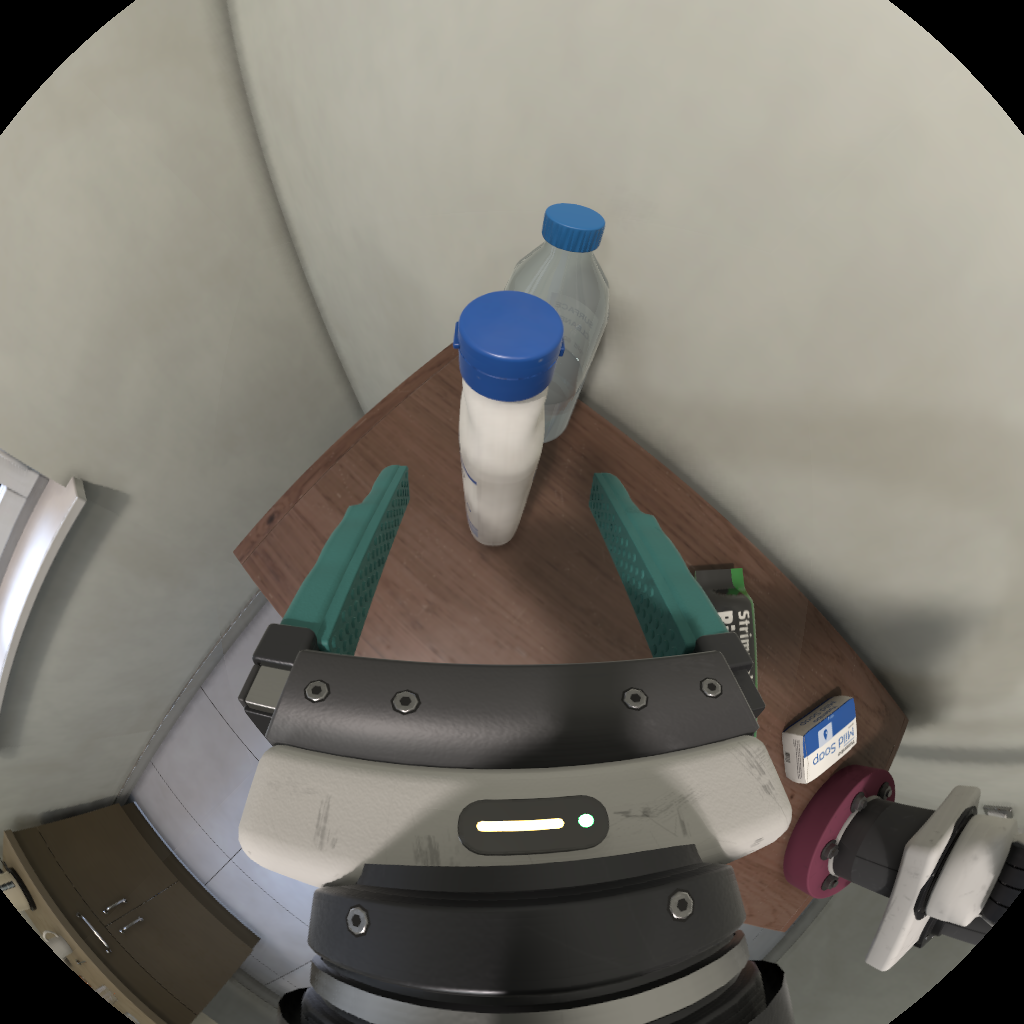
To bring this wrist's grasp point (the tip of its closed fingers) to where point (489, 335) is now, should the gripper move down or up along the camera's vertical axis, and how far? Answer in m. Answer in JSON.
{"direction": "up", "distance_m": 0.052}

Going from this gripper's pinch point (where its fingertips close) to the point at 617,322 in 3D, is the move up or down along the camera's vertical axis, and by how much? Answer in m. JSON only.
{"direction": "up", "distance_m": 0.141}

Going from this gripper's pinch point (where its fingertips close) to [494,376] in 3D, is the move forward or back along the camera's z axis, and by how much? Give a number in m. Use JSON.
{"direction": "back", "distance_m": 0.031}

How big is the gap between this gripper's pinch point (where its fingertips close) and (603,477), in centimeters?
4.5

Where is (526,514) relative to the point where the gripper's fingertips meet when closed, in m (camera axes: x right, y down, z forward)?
(0.017, 0.014, 0.157)

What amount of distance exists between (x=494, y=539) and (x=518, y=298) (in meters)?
0.19

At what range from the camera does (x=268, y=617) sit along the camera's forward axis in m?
1.22

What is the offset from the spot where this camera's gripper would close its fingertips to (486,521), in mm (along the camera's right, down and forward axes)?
(-12, 18, 79)

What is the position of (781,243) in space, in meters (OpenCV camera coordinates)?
(0.150, -0.150, 0.138)

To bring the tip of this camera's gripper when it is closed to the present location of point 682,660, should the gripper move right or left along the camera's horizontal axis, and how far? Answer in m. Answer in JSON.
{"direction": "right", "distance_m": 0.037}

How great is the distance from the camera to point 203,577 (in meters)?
0.86

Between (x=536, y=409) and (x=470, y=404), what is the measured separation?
0.095ft

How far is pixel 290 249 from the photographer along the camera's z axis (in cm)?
51.3

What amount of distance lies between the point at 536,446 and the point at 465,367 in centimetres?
5.3

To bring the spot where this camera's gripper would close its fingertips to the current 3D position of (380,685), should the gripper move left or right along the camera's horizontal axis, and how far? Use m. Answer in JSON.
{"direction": "left", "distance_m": 0.016}

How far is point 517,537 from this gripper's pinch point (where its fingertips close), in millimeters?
154

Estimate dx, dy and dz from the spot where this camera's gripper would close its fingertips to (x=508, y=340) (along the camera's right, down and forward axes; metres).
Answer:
(0.004, -0.050, -0.040)

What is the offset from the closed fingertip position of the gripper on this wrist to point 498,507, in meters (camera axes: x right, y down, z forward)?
(-0.003, 0.009, 0.051)

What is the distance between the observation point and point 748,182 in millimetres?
122

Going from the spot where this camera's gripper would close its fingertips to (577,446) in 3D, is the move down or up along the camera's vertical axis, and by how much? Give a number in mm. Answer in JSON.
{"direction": "up", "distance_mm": 49}
